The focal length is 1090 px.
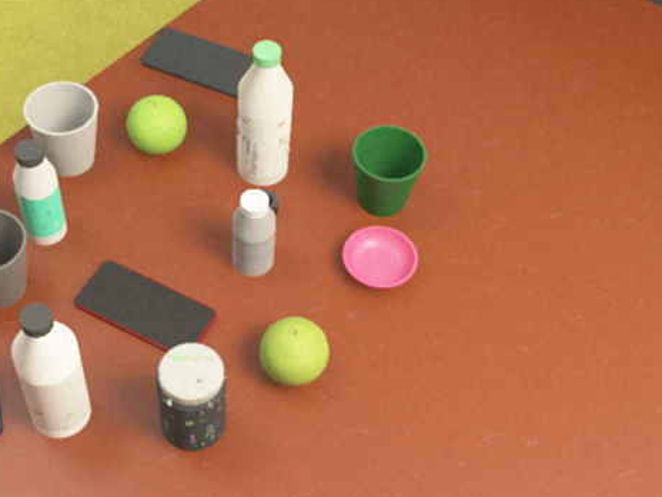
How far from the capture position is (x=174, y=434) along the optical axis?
1.093 meters

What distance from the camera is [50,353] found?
1.007 m

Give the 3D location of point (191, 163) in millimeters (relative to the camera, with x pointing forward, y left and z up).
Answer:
(1348, 171, 104)

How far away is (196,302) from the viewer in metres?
1.219

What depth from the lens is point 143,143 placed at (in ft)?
4.313

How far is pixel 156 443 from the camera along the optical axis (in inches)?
44.22

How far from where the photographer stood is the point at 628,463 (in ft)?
3.780

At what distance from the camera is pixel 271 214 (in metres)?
1.202

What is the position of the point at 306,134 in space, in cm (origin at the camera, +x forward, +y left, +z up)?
(139.0, 3.2, 14.4)

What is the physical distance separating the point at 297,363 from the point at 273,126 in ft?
0.948

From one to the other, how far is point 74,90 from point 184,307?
0.300 metres

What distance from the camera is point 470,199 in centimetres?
134.9

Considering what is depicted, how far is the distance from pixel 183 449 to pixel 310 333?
0.176 metres

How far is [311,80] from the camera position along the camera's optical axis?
4.750ft

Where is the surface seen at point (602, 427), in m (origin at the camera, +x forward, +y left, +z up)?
(1.175, -0.293, -0.193)
